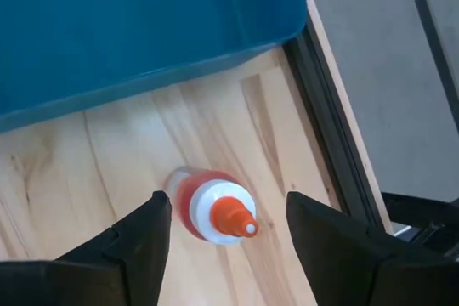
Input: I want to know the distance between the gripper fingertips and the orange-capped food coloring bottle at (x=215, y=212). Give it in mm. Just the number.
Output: 8
